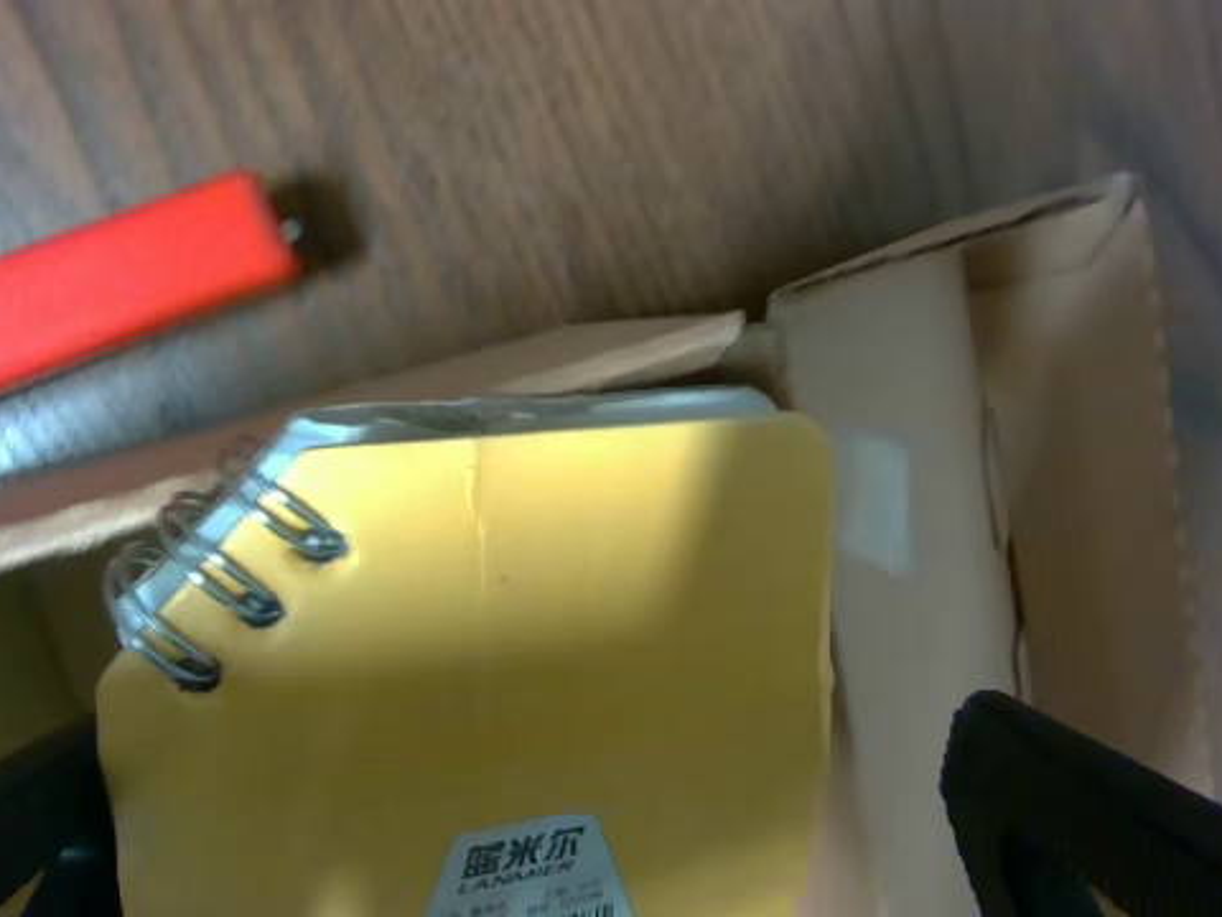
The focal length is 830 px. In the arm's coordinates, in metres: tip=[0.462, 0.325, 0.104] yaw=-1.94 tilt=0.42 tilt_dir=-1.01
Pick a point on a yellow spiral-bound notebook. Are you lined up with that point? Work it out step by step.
Yellow spiral-bound notebook: at (502, 722)
Spot straight below the gripper: (553, 758)
Error right in the image ≈ -0.008 m
Error up in the image ≈ 0.011 m
Image right, in the arm's axes = (cos(yaw), sin(yaw)) = (cos(-1.94), sin(-1.94)) = (-0.361, -0.933)
Image up, in the arm's axes = (-sin(yaw), cos(yaw)) = (0.933, -0.361)
Move = error right · image right + error up · image up = -0.008 · (-0.361, -0.933) + 0.011 · (0.933, -0.361) = (0.013, 0.003) m
New position = tip + move = (0.462, 0.325) + (0.013, 0.003) = (0.475, 0.328) m
Length of the move = √(0.013² + 0.003²) = 0.013 m
Lined up (within 0.02 m)? 0.013 < 0.02, so yes
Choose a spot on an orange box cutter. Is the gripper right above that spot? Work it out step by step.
Orange box cutter: at (29, 314)
Spot straight below the gripper: (553, 758)
Error right in the image ≈ -0.074 m
Error up in the image ≈ 0.054 m
Image right, in the arm's axes = (cos(yaw), sin(yaw)) = (cos(-1.94), sin(-1.94)) = (-0.361, -0.933)
Image up, in the arm's axes = (-sin(yaw), cos(yaw)) = (0.933, -0.361)
Move = error right · image right + error up · image up = -0.074 · (-0.361, -0.933) + 0.054 · (0.933, -0.361) = (0.077, 0.050) m
New position = tip + move = (0.462, 0.325) + (0.077, 0.050) = (0.539, 0.375) m
Length of the move = √(0.077² + 0.050²) = 0.092 m
Lined up (within 0.02 m)? 0.092 ≥ 0.02, so no
